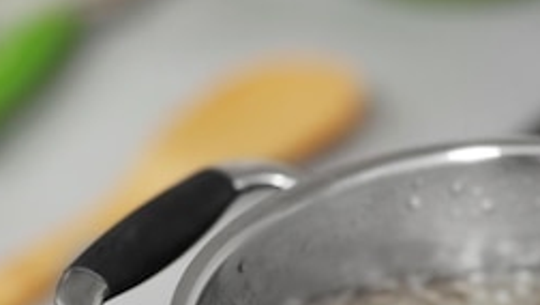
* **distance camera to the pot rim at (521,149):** 96.8 cm
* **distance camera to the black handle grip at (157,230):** 94.6 cm
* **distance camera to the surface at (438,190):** 98.2 cm
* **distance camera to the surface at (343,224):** 97.2 cm
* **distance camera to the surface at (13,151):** 126.1 cm
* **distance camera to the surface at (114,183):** 122.9 cm
